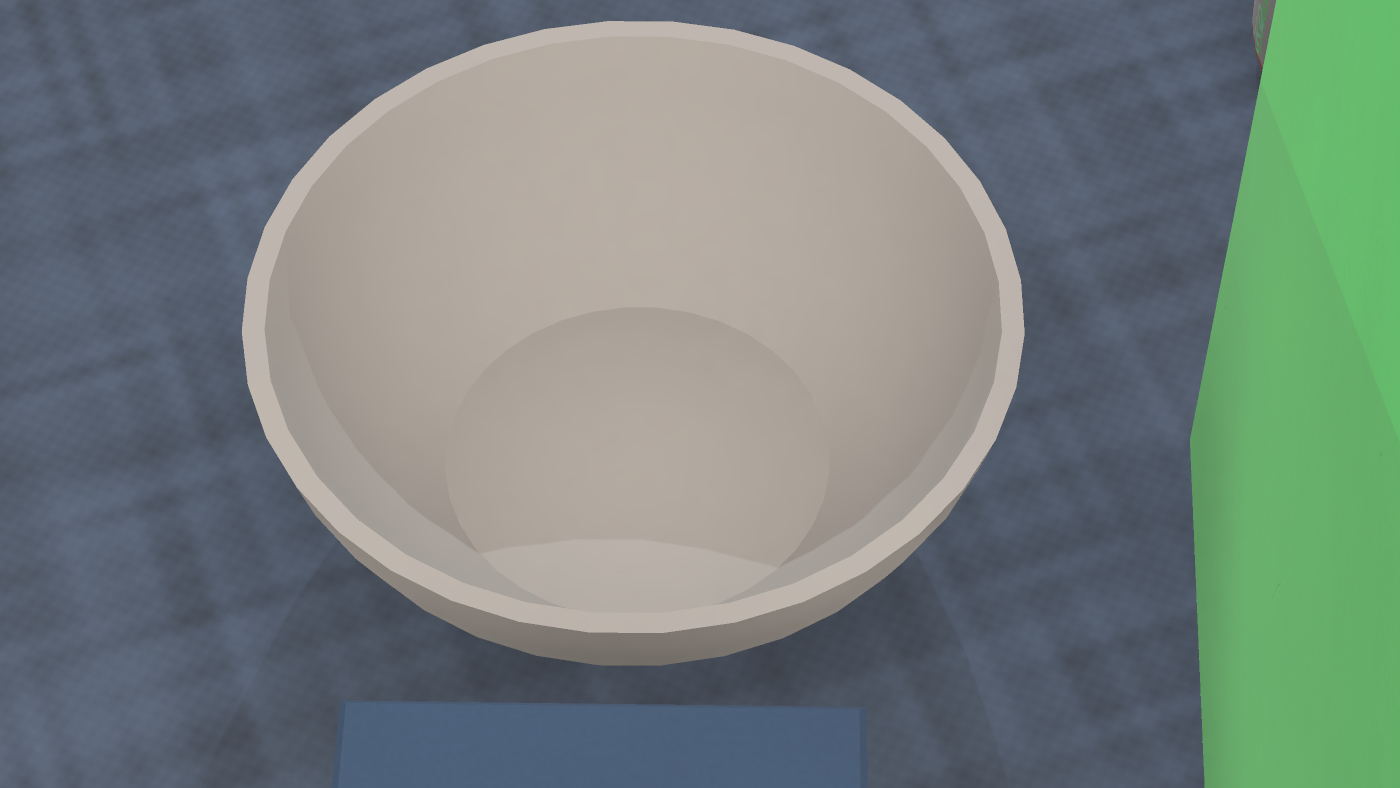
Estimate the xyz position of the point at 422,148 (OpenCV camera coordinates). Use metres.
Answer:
(-0.039, -0.035, 0.474)

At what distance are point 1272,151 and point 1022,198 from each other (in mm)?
104

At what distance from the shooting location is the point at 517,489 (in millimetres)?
470

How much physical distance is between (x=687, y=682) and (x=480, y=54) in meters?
0.09

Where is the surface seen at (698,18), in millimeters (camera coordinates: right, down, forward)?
(0, -59, 530)

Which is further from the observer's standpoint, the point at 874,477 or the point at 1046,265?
the point at 1046,265

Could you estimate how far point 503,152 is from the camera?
481 mm

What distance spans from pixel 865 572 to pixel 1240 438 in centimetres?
5.1

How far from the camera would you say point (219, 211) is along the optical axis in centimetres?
50.6

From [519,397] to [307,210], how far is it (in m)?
0.04

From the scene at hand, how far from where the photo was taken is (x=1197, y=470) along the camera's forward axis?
0.47 metres

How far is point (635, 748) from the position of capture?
38.0 centimetres

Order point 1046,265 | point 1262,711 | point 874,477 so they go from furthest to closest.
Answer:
1. point 1046,265
2. point 874,477
3. point 1262,711

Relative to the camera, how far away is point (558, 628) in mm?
416

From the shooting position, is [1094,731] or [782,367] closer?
[1094,731]

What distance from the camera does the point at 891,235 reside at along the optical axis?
1.554ft

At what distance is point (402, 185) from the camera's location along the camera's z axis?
18.66 inches
